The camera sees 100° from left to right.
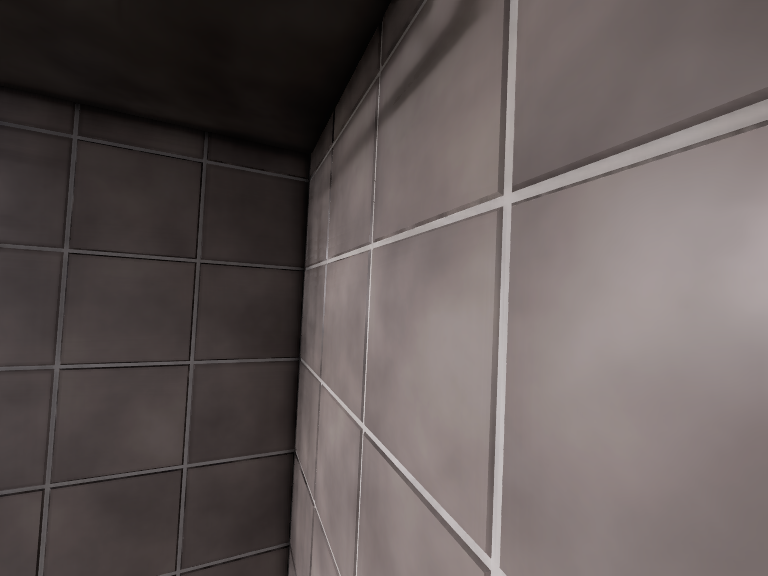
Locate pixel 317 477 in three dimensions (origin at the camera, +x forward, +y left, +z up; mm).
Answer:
(520, 107, -304)

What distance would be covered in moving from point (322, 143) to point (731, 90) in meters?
0.615

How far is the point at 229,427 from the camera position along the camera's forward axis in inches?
25.98

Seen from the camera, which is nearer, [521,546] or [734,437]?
[734,437]

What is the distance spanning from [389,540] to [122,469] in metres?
0.579

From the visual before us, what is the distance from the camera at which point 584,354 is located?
0.133 m

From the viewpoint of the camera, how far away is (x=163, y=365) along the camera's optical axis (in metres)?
0.616

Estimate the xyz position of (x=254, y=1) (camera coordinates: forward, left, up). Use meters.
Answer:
(0.355, 0.142, 0.313)

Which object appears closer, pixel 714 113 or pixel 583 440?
pixel 714 113

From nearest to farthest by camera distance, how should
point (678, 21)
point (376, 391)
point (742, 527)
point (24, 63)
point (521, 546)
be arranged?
point (742, 527)
point (678, 21)
point (521, 546)
point (376, 391)
point (24, 63)

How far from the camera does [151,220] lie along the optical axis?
0.610m

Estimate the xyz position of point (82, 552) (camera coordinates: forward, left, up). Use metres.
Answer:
(0.564, 0.524, -0.460)

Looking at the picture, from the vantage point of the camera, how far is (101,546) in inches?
22.61

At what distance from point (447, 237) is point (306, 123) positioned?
499 mm

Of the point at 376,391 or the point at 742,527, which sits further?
the point at 376,391

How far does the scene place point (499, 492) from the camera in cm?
17.4

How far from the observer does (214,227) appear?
2.142 ft

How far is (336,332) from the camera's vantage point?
1.530 ft

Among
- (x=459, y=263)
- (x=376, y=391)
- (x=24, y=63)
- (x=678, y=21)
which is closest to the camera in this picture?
(x=678, y=21)

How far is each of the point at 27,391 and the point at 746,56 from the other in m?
0.859

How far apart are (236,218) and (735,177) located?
71.3 cm

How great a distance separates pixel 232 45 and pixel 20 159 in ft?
1.427

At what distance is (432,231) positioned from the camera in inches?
9.67
